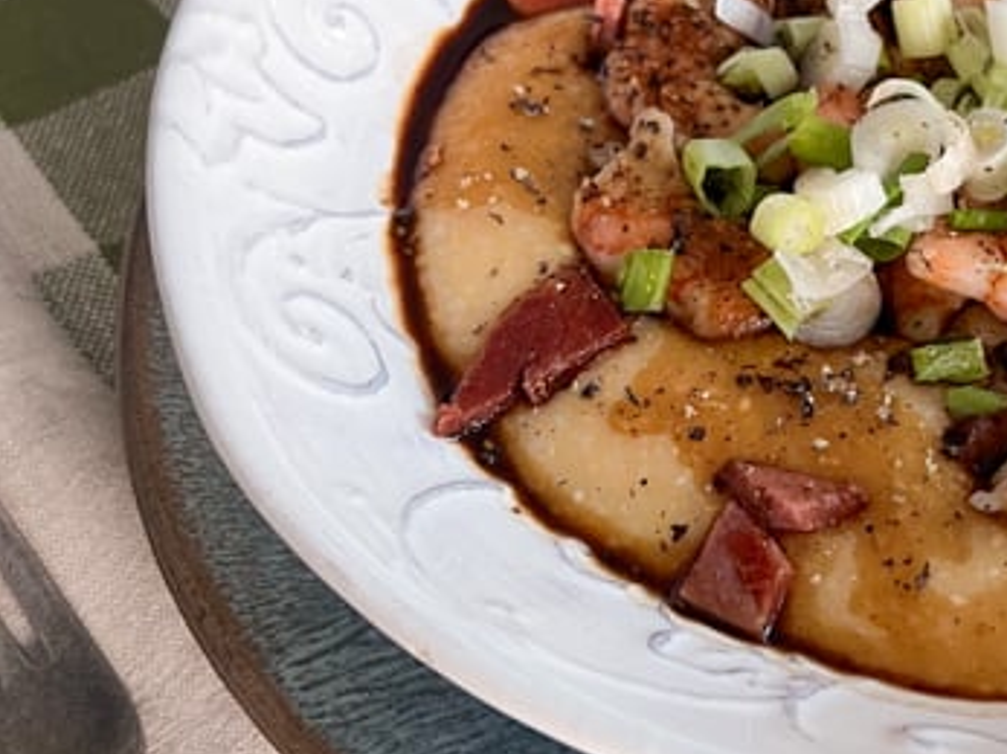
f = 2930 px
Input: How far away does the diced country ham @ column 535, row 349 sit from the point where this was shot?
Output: about 431 millimetres
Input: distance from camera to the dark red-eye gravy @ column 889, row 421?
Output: about 429 millimetres
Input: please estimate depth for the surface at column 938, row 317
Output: about 441 millimetres
